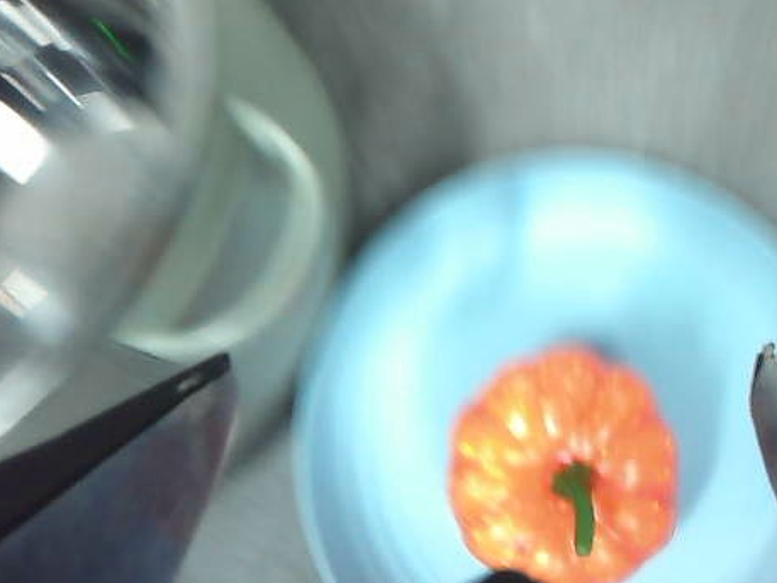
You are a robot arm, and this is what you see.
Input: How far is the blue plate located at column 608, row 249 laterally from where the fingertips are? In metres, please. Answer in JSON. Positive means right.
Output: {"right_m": 0.046}
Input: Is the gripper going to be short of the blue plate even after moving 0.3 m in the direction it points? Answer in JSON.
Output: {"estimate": false}
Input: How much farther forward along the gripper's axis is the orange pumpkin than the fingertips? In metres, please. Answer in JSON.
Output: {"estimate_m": 0.078}
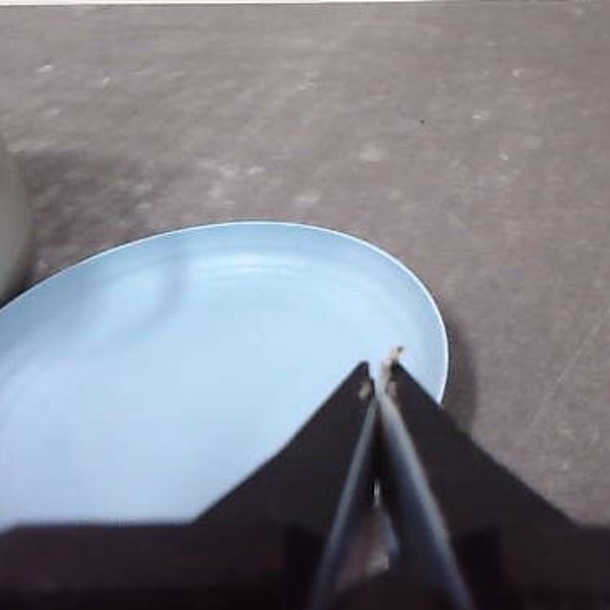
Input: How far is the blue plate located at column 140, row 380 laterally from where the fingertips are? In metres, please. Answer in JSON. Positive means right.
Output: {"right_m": -0.100}
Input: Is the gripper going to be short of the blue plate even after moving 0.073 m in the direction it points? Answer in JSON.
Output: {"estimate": true}
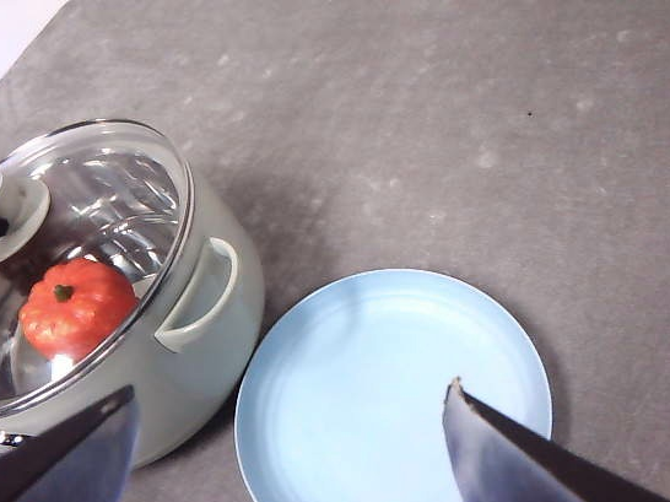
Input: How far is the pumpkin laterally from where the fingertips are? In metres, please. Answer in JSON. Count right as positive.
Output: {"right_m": -0.143}
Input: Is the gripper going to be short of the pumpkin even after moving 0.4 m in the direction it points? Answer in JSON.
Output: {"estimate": false}
